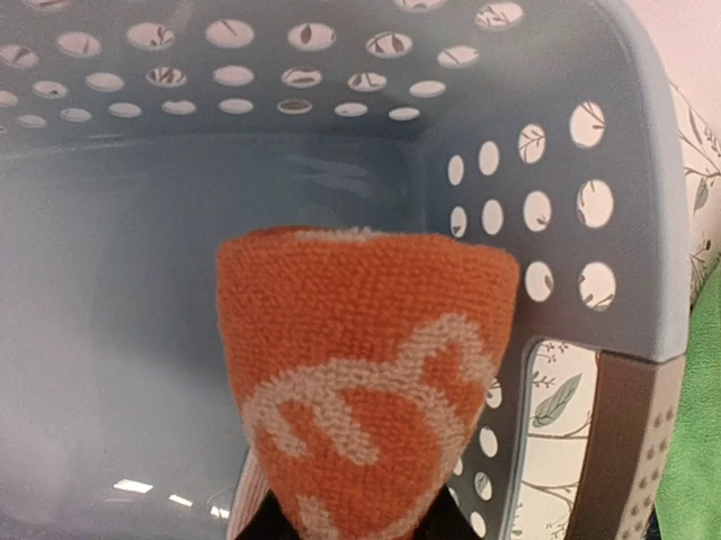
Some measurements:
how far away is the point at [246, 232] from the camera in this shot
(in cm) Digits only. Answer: 10.9
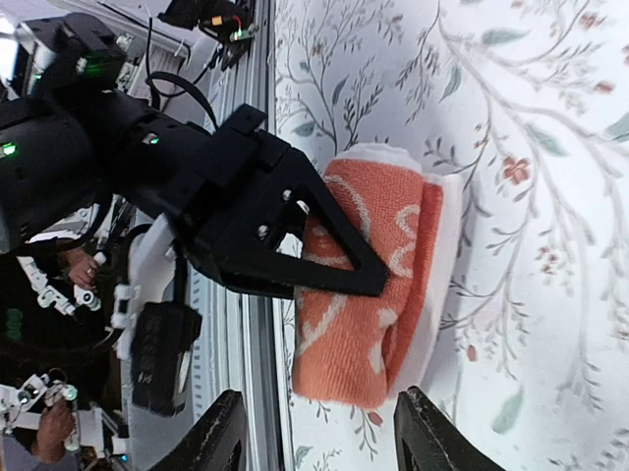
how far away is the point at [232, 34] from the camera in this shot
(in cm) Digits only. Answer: 43.9
